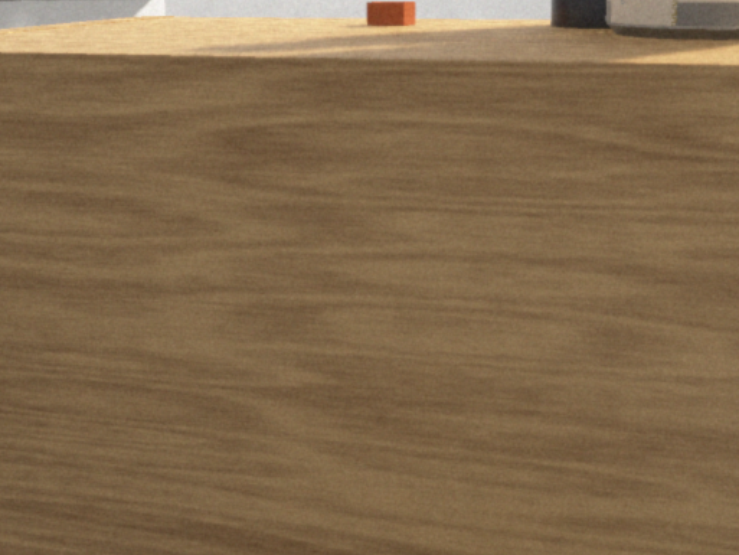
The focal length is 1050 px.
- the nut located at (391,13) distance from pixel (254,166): 6.6 inches
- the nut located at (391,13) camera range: 18.3 inches
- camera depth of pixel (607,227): 11.7 inches
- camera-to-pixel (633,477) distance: 12.5 inches
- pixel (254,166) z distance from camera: 12.8 inches
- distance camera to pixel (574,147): 11.6 inches
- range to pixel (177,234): 13.3 inches
